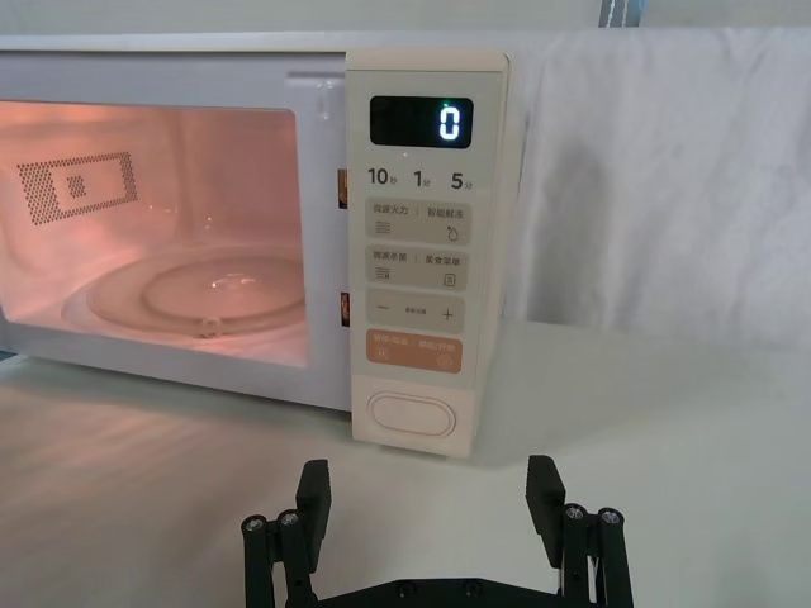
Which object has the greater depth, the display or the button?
The button
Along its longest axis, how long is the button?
5.6 cm
